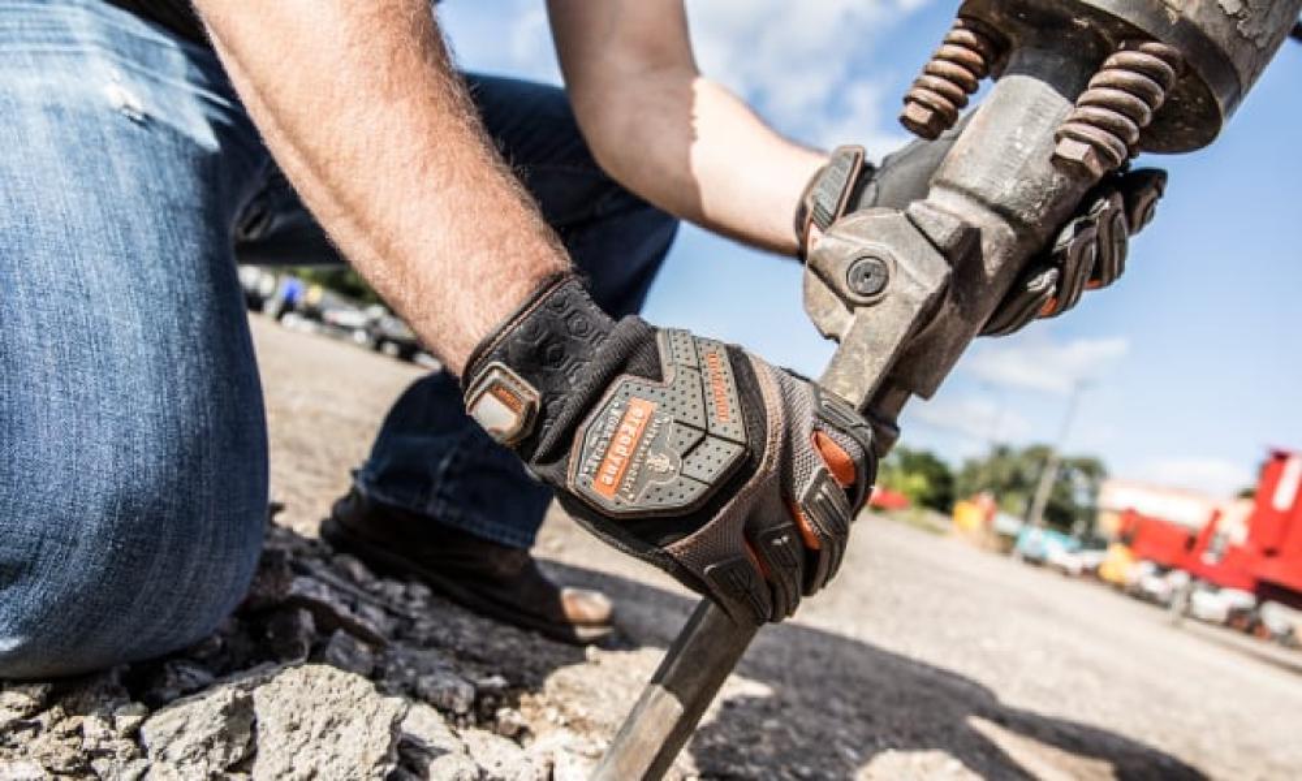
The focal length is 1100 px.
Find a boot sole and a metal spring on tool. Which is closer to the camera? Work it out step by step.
Boot sole: at (451, 586), depth ~ 91.4 cm
Metal spring on tool: at (1119, 106), depth ~ 58.6 cm
Compare the depths: 58.6 < 91.4
Closer to the camera: metal spring on tool
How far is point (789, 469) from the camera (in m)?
0.525
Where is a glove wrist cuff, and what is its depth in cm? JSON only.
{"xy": [534, 362], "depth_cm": 52.3}
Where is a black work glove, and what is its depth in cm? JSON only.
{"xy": [678, 449], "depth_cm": 50.9}
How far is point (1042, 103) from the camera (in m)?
0.613
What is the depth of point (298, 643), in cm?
70.3
